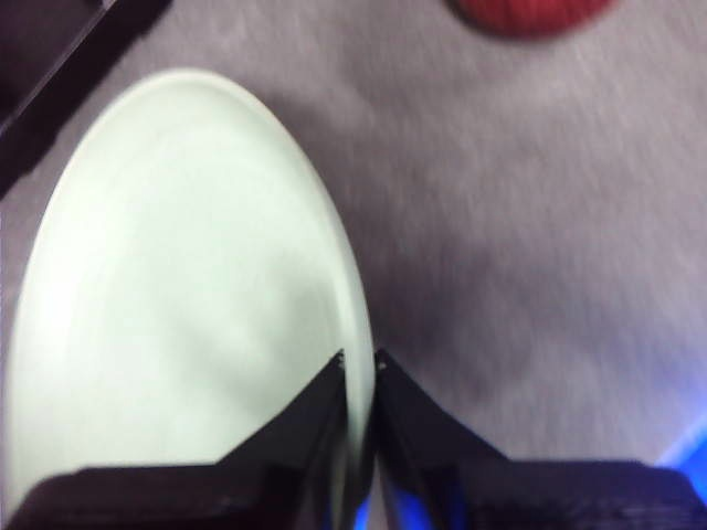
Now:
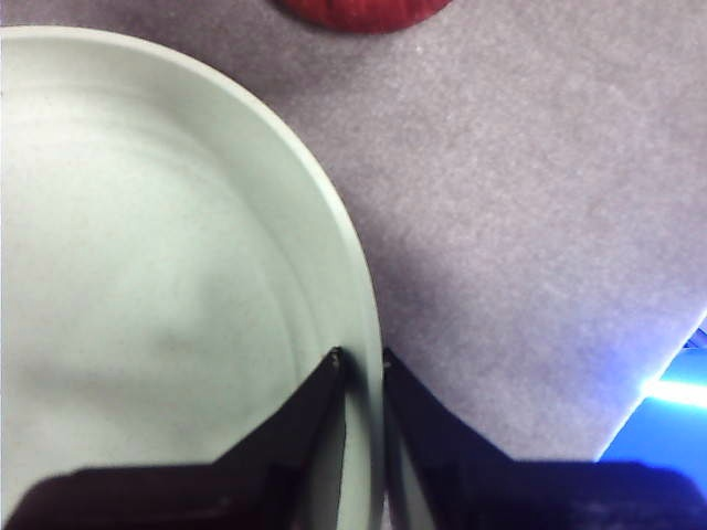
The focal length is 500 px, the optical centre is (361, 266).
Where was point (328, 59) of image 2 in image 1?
[501, 62]
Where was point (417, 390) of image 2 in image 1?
on the gripper
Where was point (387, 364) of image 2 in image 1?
on the gripper
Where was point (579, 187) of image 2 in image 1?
out of view
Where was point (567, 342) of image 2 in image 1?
out of view
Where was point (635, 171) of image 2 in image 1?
out of view
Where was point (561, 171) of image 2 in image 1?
out of view
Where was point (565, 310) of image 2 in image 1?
out of view
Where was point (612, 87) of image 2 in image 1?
out of view
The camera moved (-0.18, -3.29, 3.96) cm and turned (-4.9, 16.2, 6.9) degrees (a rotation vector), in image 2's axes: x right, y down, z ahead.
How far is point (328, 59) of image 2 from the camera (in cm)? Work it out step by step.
Same point in image 1: (501, 62)
Lens distortion: small
Without the rotation = (501, 62) rotated by (4.9, -16.2, -6.9) degrees = (331, 10)
Parallax in y = 10 − 59 = -49 px
Pixels from centre = 10 − 266 = -256 px
Depth = (focal length × move down − pixels from centre × move ahead) / parallax = (500 × (-3.29) − (-256) × 3.96) / (-49) = (-1645 − (-1013.76)) / (-49) = -631.24 / (-49) = 12.9 cm
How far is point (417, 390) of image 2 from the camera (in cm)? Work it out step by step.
Same point in image 1: it moves with the camera, so can't triangulate
Depth ≈ 10.5 cm
